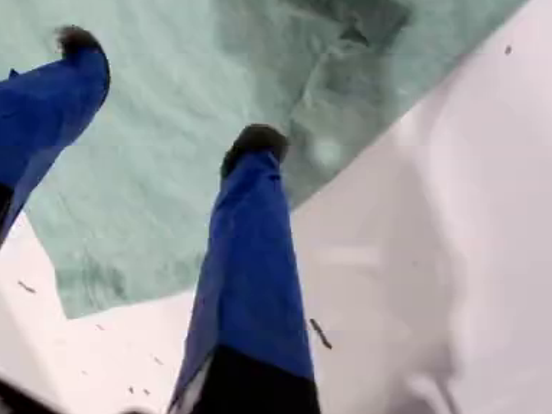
What distance separates the spot at pixel [128, 335] from the camera?
Answer: 35 cm
depth check: the spot at pixel [232, 82] beyond the spot at pixel [15, 372]? Write 1 for yes and 0 for no.
Answer: 0
How much more remote from the camera is the spot at pixel [33, 271] than the spot at pixel [533, 270]?
Answer: 7 cm
